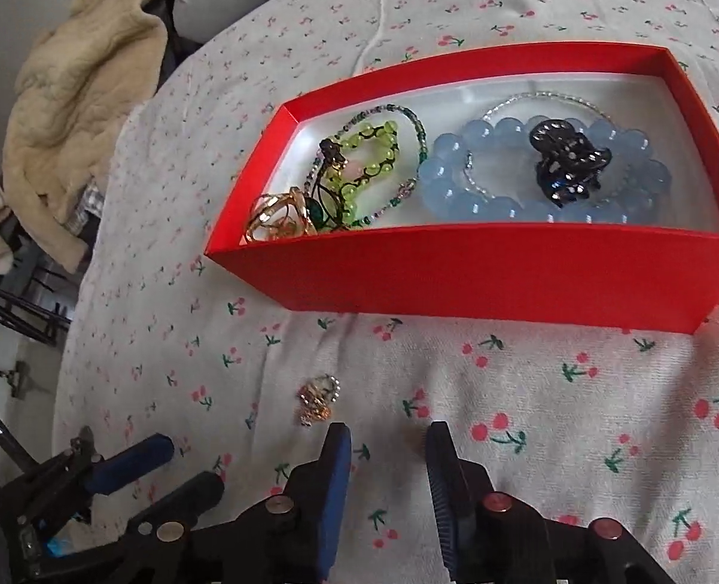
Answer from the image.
<question>how much farther is the point at 329,70 compared to the cherry-print sheet at pixel 581,415
(in metres) Answer in a sentence.</question>
<answer>Along the optical axis, the point at 329,70 lies beyond the cherry-print sheet at pixel 581,415 by 0.165 m.</answer>
<question>Hey, which is nearer the camera, the point at 571,52 or the point at 680,204? Answer in a sentence.</question>
<answer>For the point at 571,52 versus the point at 680,204, closer to the camera is the point at 680,204.</answer>
<question>please estimate depth for the red box at pixel 491,277
(in metres) Answer in a sentence.</question>
<answer>The red box at pixel 491,277 lies at roughly 0.100 m from the camera.</answer>
<question>checking depth order, the point at 507,449 or the point at 655,239 nearer the camera? Answer in a sentence.</question>
<answer>Measured from the camera, the closer of the point at 507,449 and the point at 655,239 is the point at 655,239.</answer>
